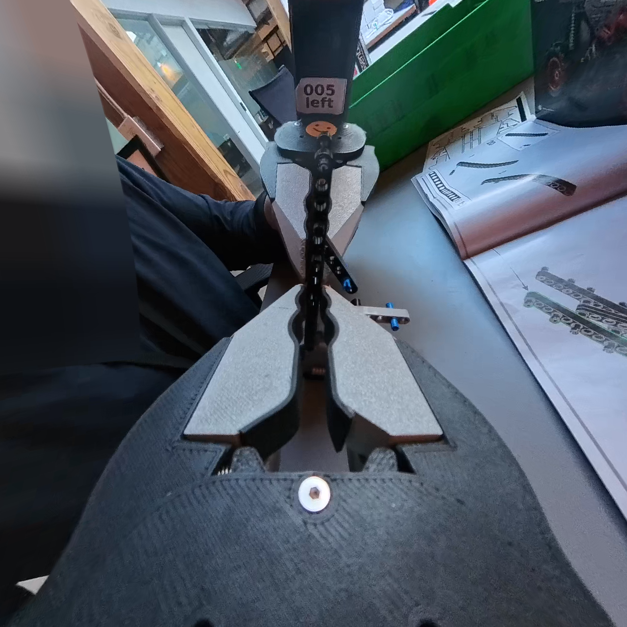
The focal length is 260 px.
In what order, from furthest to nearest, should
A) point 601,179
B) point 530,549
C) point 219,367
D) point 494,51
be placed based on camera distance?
point 494,51 > point 601,179 > point 219,367 > point 530,549

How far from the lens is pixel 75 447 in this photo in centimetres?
22.2

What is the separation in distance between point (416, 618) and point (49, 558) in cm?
31.4

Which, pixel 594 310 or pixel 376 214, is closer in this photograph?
pixel 594 310

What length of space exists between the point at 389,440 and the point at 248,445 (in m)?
0.034

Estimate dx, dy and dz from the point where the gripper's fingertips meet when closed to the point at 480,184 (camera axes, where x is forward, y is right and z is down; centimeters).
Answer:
(8.7, 15.3, -10.4)

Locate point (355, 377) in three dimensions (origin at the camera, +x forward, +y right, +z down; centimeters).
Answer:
(8.0, 1.3, 1.9)

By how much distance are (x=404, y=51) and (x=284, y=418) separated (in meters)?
0.645

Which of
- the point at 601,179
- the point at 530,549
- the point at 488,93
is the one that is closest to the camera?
the point at 530,549

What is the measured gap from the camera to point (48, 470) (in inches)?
8.19

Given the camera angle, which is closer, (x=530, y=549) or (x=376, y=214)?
(x=530, y=549)

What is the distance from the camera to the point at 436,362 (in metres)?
0.178

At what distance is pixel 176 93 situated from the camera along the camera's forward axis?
3.777 metres

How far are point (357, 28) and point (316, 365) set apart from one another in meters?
0.225

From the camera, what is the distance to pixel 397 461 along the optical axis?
0.061 m

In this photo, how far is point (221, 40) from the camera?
459.0 centimetres

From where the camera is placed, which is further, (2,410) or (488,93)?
(488,93)

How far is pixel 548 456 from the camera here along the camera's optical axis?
0.121 metres

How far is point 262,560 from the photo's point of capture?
4.2 cm

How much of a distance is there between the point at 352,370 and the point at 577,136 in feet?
0.967

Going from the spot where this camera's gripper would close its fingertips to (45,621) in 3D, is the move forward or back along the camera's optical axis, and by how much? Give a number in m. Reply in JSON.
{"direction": "back", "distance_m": 0.114}

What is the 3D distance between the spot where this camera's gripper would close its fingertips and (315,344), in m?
0.036

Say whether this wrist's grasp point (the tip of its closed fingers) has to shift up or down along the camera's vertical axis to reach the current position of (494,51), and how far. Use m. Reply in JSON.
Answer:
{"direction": "up", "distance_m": 0.303}

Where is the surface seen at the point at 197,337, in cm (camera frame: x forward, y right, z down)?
(33.8, -14.9, 3.0)

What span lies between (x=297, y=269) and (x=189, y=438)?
0.116 metres

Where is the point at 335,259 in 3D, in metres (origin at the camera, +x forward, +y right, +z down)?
(0.150, 0.012, -0.031)

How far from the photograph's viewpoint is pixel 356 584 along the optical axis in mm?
40
